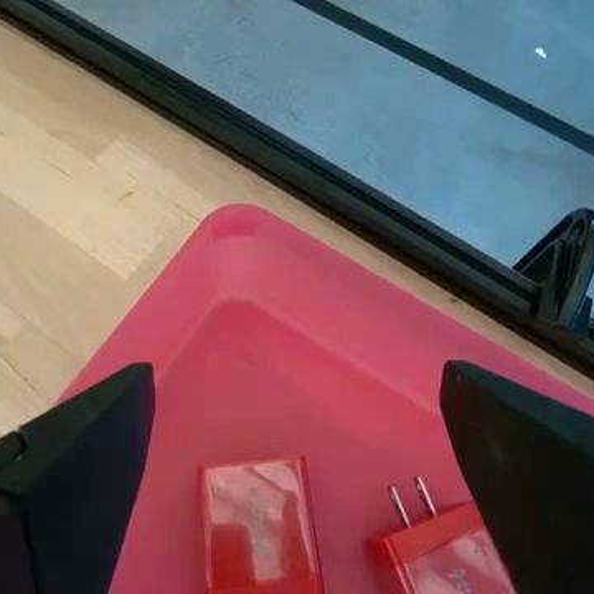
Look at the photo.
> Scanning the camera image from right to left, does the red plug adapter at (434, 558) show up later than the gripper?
no
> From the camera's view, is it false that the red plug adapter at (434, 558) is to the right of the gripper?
no
